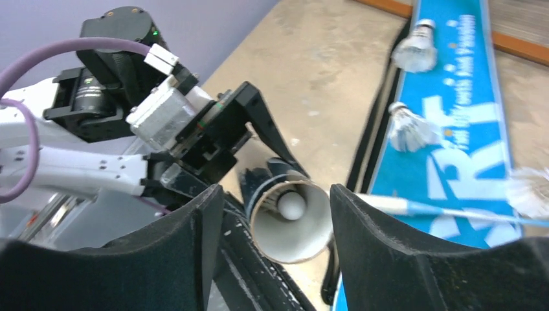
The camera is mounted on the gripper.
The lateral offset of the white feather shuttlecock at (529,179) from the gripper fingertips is 34 cm right.
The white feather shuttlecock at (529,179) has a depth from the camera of 37 cm.
